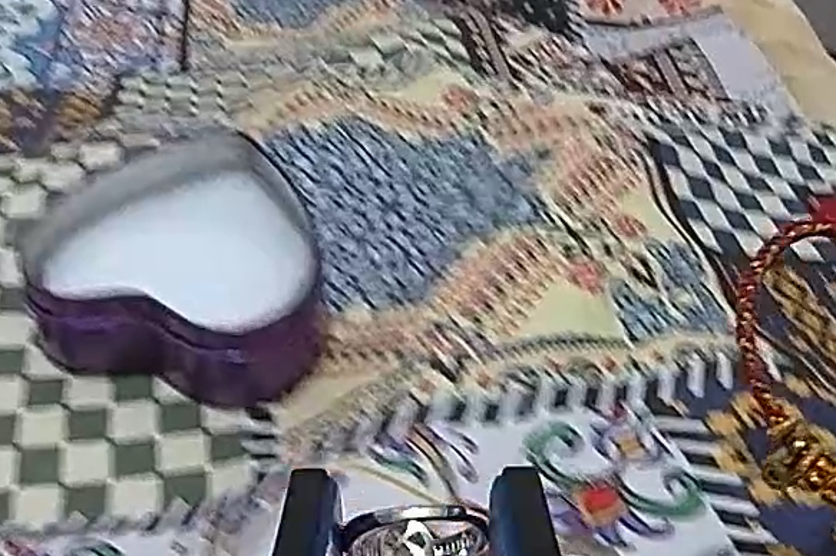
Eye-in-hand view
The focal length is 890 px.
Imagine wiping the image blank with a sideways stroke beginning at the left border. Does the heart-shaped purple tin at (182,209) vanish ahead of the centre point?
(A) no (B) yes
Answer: B
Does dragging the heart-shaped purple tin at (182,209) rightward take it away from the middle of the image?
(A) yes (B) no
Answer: B
